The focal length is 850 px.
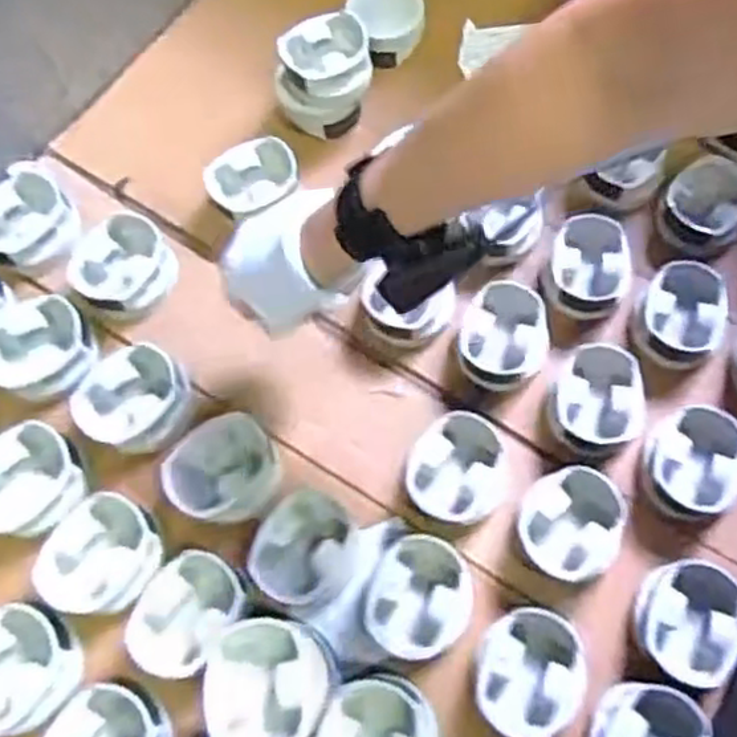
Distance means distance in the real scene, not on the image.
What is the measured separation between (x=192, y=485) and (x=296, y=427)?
0.09 m

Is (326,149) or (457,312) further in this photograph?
(326,149)

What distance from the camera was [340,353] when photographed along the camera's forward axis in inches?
28.53

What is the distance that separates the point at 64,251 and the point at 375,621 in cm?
39.0

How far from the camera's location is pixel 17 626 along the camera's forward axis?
2.167 ft

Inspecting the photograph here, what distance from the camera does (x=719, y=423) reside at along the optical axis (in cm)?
64.4

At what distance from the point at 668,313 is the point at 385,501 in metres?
0.27

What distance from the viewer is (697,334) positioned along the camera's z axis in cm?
69.2

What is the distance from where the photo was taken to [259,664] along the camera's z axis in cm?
60.9

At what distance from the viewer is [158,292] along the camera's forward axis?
723mm

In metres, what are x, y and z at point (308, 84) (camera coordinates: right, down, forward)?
(-0.052, -0.244, 0.705)

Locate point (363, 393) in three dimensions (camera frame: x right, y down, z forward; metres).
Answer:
(-0.001, 0.015, 0.717)

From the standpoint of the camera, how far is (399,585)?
0.65m

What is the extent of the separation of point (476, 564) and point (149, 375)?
293 mm

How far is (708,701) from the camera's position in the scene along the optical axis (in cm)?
62.1

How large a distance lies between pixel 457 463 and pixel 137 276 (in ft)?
0.99

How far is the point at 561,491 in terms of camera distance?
0.65 m

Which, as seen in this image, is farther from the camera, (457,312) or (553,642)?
(457,312)

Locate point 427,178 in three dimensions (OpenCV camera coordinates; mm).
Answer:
(30, -97, 422)

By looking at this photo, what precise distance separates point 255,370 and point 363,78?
0.26 m

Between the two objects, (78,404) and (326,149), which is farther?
(326,149)
